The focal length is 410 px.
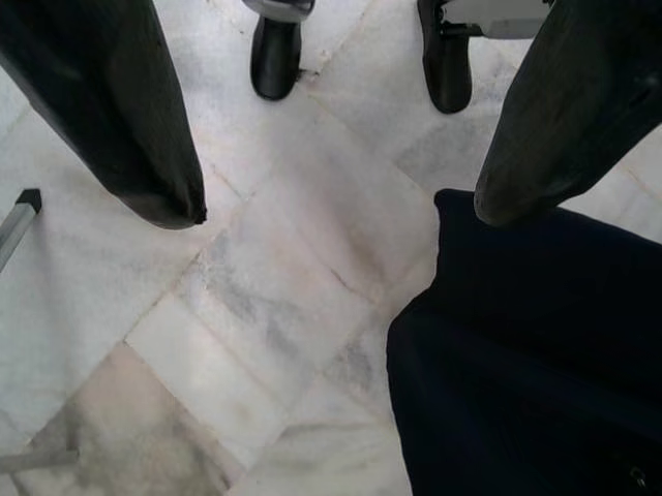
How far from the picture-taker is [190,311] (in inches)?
25.52

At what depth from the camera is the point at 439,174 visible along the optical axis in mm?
659

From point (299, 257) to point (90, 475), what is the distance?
496 mm

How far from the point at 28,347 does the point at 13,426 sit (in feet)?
0.431

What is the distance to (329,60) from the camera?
617 mm

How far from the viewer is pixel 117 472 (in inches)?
26.26

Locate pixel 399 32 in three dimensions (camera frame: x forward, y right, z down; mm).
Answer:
(622, 100, -334)

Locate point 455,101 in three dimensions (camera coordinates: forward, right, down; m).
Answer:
(0.625, 0.186, -0.229)

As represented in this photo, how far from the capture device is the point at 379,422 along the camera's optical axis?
27.80 inches

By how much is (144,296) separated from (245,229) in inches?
7.44

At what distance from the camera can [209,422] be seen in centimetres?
67.3

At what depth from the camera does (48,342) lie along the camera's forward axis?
2.067 ft

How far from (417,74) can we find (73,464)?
0.829 m

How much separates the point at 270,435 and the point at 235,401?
0.279ft

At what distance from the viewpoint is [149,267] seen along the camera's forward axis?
0.633 meters

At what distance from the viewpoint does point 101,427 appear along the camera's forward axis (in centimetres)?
65.5

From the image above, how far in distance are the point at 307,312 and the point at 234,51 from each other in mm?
413

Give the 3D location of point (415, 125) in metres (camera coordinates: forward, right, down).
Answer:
(0.644, 0.128, -0.199)
